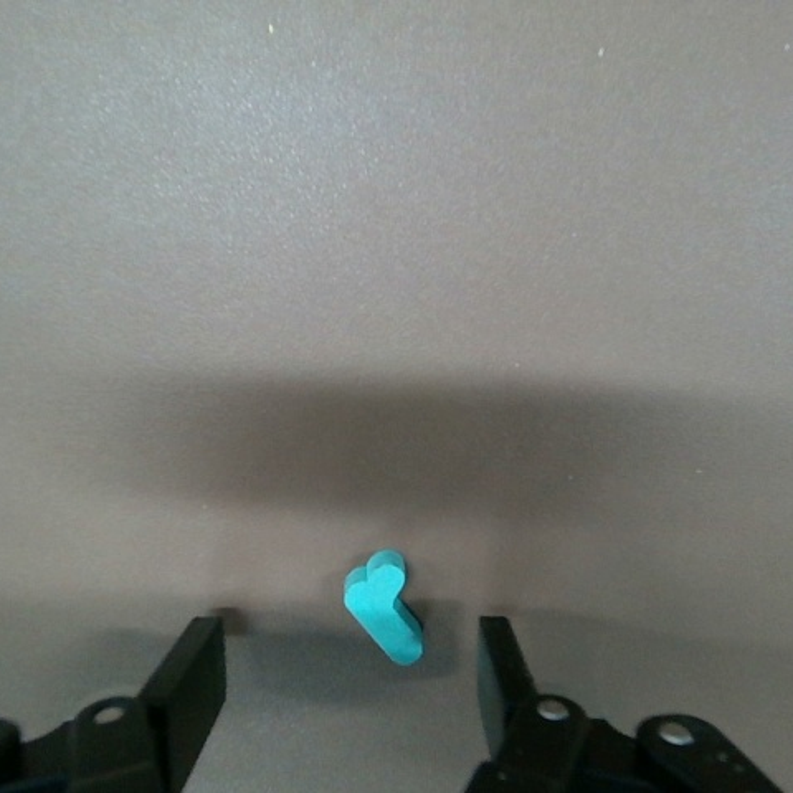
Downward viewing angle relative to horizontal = 79 degrees
